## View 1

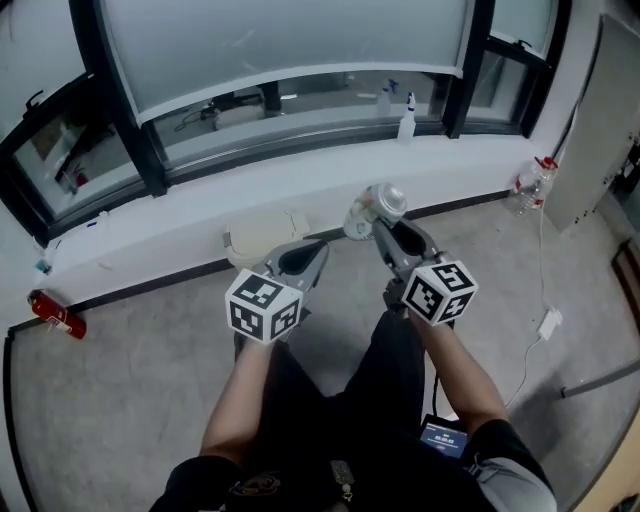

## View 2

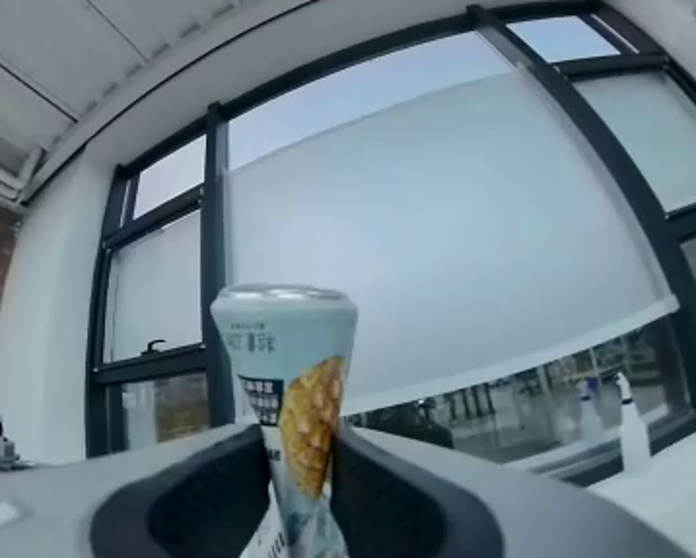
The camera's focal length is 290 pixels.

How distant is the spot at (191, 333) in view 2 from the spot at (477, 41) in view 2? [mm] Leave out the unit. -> 2084
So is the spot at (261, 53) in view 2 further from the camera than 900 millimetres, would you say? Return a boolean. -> True
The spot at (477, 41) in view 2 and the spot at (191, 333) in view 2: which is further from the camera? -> spot at (477, 41) in view 2
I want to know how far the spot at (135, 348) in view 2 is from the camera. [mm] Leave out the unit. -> 1197
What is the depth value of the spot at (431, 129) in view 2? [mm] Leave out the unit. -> 1195
